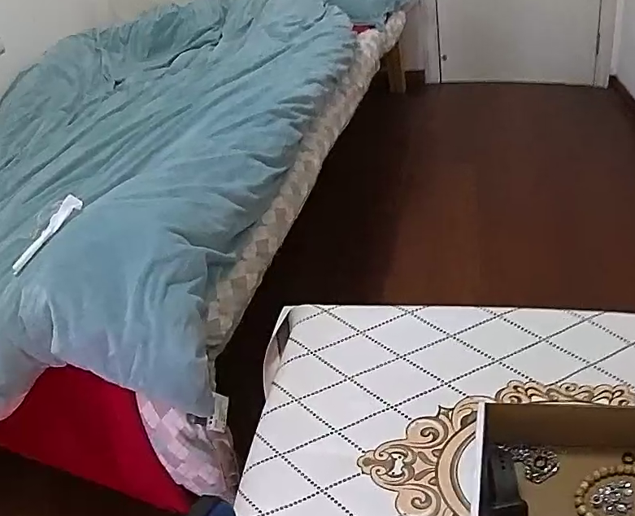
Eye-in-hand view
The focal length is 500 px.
pixel (315, 387) distance from viewpoint = 0.54 metres
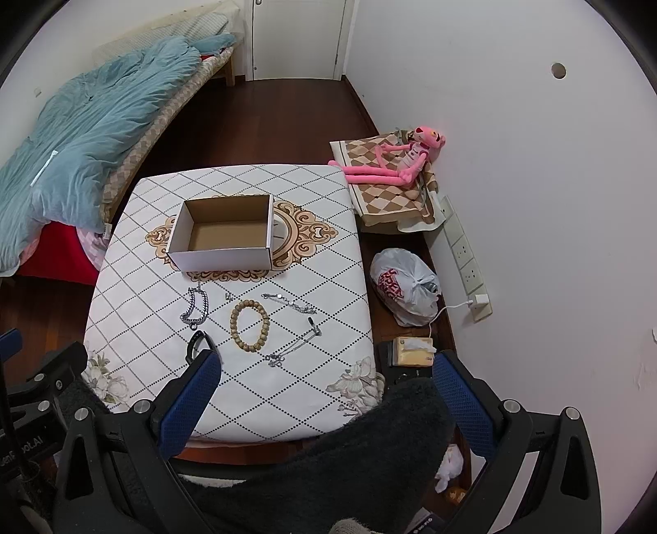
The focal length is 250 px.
pixel (279, 108) distance from viewpoint = 1.55 metres
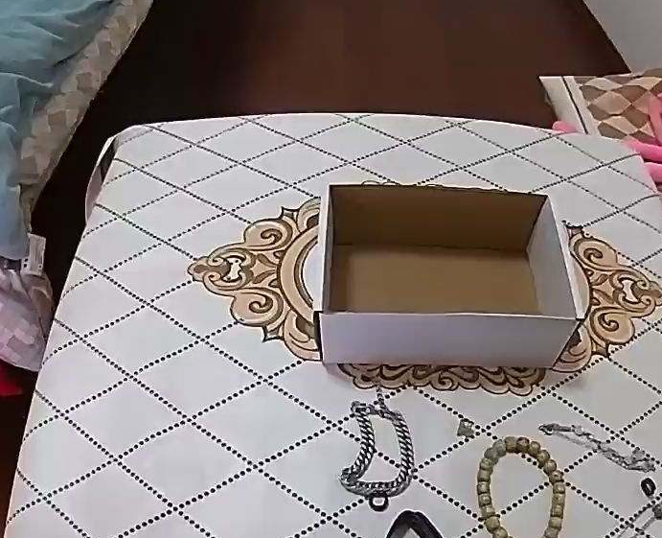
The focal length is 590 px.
pixel (533, 23) distance from viewpoint = 1.67 metres
